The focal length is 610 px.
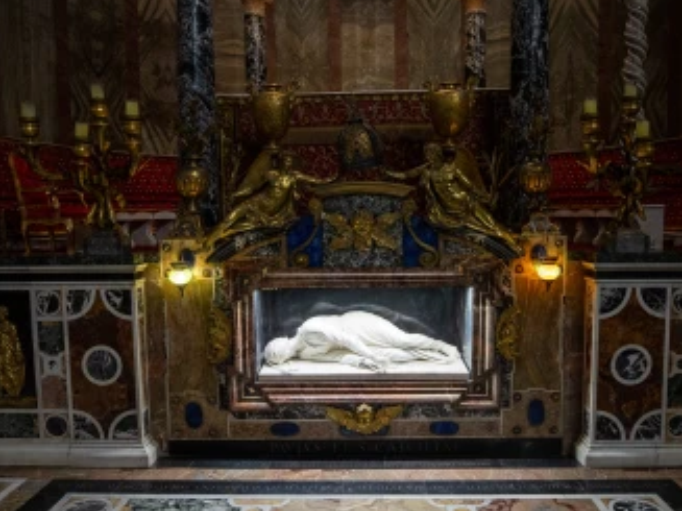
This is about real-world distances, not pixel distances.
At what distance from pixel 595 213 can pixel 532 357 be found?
4.74m

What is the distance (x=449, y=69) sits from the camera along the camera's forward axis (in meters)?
13.2

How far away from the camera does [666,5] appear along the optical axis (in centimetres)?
949

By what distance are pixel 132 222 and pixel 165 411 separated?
534cm

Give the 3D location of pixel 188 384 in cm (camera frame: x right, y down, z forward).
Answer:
(-108, 93, 438)

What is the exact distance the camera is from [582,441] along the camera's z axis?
4.15m

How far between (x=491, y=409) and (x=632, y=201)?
1.73 meters

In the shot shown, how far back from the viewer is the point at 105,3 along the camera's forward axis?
1073 cm

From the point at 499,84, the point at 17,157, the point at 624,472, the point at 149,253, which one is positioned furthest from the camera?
the point at 499,84

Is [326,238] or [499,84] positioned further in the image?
[499,84]

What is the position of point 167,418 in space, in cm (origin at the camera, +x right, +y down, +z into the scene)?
(-123, 117, 439)

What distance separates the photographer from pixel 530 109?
6211mm

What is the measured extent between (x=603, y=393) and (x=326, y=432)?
1.94m

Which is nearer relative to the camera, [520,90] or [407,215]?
[407,215]

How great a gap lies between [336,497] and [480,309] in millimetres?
1570

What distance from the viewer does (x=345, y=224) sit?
4285 millimetres

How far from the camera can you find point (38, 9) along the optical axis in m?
9.68

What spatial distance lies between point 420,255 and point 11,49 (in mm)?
7959

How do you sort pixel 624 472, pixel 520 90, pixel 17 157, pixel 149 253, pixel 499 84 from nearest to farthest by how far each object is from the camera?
pixel 624 472 < pixel 149 253 < pixel 520 90 < pixel 17 157 < pixel 499 84

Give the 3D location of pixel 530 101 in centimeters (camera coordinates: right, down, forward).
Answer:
(197, -159, 623)

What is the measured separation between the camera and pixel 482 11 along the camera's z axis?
9.72 meters

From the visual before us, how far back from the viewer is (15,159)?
8.72 m
